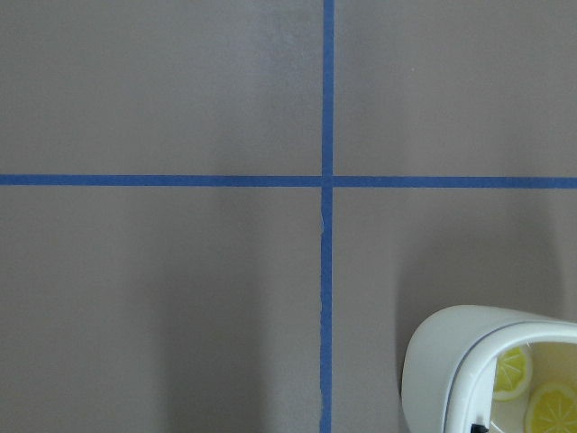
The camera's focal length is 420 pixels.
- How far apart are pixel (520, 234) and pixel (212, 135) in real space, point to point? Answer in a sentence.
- I'd say 0.288 metres.
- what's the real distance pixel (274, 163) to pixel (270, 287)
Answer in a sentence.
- It's about 0.111 metres.
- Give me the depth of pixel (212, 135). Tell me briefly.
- 0.381 metres.
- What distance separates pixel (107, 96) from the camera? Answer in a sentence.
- I'd say 0.386 metres.
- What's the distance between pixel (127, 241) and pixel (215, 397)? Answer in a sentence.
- It comes to 0.158 metres.
